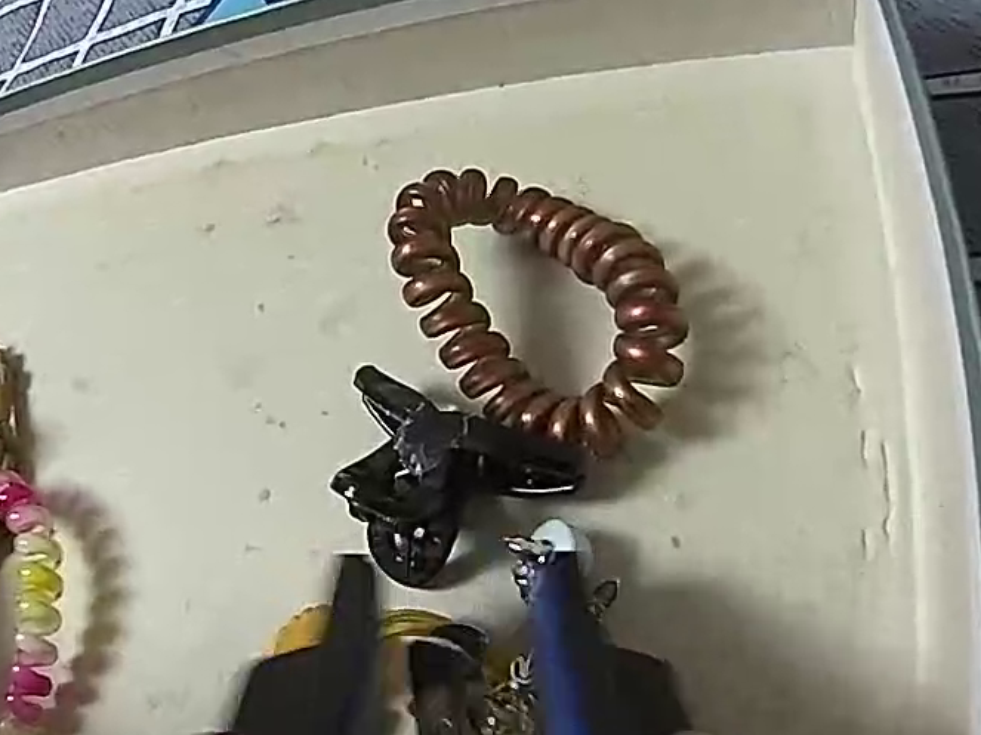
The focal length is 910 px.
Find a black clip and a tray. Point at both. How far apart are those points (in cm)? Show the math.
Black clip: at (413, 491), depth ≈ 13.9 cm
Tray: at (166, 231), depth ≈ 21.4 cm
Gap in the image plane ≈ 8.2 cm
Depth gap = 21.4 − 13.9 = 7.5 cm
Distance = √(gap in the image plane² + depth gap²) = √(8.2² + 7.5²) = 11.1 cm
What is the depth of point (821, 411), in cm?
13.8
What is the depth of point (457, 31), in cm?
18.5
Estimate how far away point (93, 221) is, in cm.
22.9
